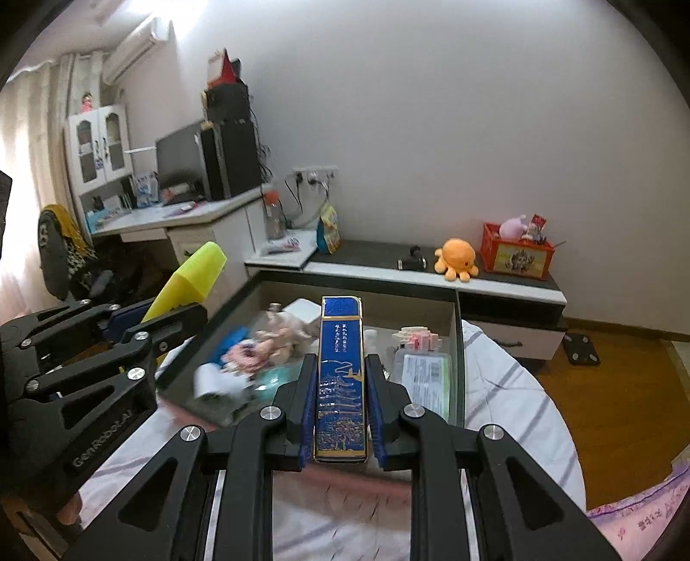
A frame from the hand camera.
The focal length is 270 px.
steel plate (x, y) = not in the image
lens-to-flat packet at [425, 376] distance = 0.225 meters
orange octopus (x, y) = [457, 259]
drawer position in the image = [459, 345]
